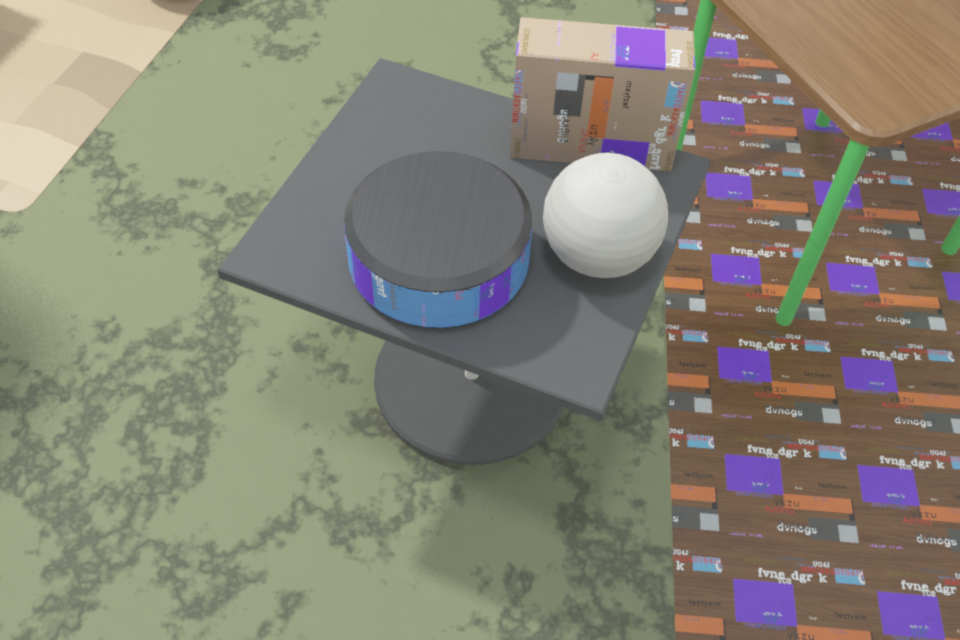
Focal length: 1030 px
The distance from the camera to the surface at column 723, row 570 is one hundred fifty-four centimetres.
From the viewpoint of this photo, the can seen at column 438, row 239 is forty-five centimetres away.
The distance separating the box seen at column 600, row 91 and the ball seen at column 605, row 215 is roughly eight centimetres.
From the viewpoint of this photo, the ball seen at column 605, row 215 is forty-four centimetres away.
In camera coordinates, the surface at column 628, row 247 has a depth of forty-five centimetres.
Looking at the surface at column 392, row 349 and the surface at column 525, row 306, the one further back is the surface at column 392, row 349.
The distance from the camera to the box seen at column 600, row 91 comes out to forty-nine centimetres.
